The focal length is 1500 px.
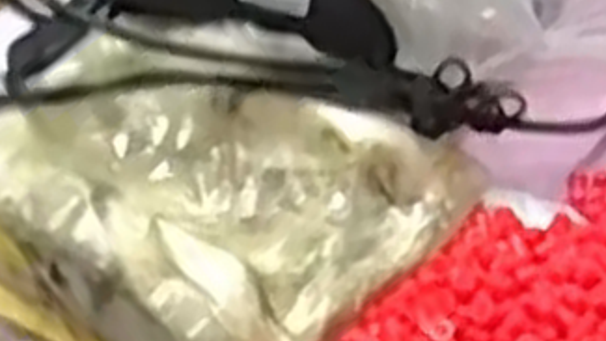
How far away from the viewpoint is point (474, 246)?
0.595 metres

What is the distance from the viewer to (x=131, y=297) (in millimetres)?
533

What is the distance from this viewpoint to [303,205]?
59.8 centimetres

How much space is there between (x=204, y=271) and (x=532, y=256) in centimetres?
13.5

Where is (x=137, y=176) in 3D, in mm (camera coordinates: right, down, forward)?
(-69, 2, 623)

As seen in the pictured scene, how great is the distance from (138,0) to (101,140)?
2.60 inches

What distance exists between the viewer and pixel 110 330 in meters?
0.535

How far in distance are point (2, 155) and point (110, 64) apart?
0.068m

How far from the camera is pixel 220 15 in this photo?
0.649 metres

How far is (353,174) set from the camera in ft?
1.963

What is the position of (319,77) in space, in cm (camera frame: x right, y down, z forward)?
(0.7, -3.8, 60.9)

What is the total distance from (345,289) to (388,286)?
26 millimetres

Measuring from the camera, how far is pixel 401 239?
59.5 cm

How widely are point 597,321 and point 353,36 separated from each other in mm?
180

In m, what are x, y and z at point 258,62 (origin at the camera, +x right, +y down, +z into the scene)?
(-0.018, -0.044, 0.609)

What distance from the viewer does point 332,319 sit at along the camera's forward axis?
1.839ft

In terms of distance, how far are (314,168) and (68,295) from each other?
0.397ft

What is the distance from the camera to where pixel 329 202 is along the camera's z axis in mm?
597
